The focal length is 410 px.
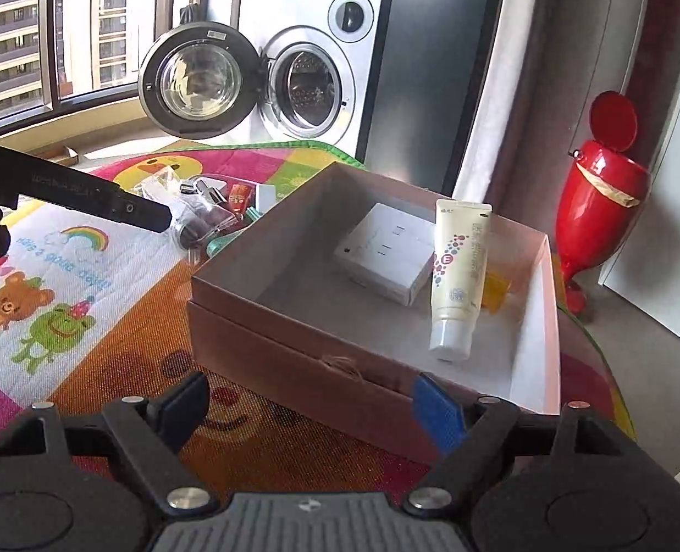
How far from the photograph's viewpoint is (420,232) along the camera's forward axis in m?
0.337

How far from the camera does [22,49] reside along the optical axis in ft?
4.418

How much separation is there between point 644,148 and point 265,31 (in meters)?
1.526

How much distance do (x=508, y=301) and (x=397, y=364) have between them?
0.199 metres

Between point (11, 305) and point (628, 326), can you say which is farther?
point (628, 326)

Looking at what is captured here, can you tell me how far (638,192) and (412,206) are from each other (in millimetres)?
951

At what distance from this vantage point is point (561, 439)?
0.225 ft

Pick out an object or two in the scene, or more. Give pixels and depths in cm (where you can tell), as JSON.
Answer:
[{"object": "small amber bottle", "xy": [496, 289], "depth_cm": 31.1}, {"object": "white USB-C cable box", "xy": [387, 251]}, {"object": "red pedal bin", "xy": [602, 184], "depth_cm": 92.9}, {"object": "cream tube", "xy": [459, 272], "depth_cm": 28.3}]

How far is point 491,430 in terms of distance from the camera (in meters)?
0.080

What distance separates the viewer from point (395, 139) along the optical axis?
1295 mm

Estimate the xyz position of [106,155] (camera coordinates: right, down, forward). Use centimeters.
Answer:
(-112.6, -59.8, 170.0)

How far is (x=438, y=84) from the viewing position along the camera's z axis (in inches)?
43.80

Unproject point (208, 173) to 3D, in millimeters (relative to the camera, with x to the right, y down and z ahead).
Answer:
(-151, -119, 445)

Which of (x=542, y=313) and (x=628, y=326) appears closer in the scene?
(x=542, y=313)

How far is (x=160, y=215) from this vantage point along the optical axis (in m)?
0.241

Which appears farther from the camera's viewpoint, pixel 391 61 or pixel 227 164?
pixel 391 61

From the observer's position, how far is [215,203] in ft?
1.077

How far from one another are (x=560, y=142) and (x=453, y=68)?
437 mm
